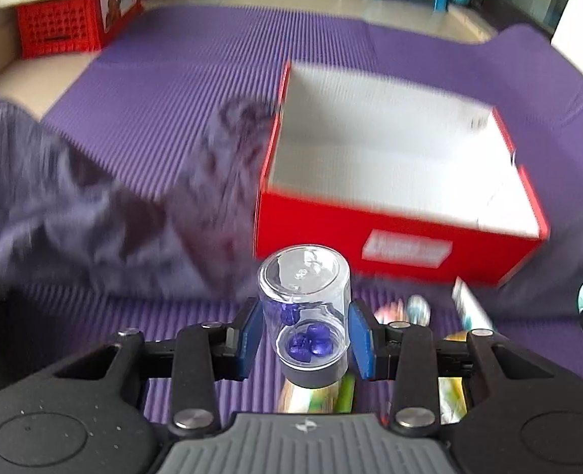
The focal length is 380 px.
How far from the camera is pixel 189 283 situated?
0.325 m

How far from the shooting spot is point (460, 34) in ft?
3.536

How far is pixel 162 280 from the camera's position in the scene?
32.3 centimetres

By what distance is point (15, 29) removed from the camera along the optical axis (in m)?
0.625

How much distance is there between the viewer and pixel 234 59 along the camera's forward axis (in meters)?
0.687

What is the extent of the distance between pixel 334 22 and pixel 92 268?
90.3 cm

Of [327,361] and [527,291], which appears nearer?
[327,361]

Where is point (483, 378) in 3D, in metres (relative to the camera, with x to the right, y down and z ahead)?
(0.042, 0.032, 0.073)

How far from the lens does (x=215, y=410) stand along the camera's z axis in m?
0.065

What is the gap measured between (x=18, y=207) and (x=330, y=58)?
2.188 ft

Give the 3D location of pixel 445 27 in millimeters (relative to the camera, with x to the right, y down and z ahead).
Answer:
(544, -736, 1109)

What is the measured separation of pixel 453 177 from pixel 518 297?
8.00 inches

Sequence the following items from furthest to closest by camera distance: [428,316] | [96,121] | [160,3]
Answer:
[160,3]
[96,121]
[428,316]

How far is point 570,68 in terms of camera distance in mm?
659

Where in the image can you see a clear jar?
[306, 315]

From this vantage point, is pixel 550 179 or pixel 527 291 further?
pixel 550 179

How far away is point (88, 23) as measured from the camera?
65.5cm

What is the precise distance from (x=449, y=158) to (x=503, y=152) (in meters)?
0.109
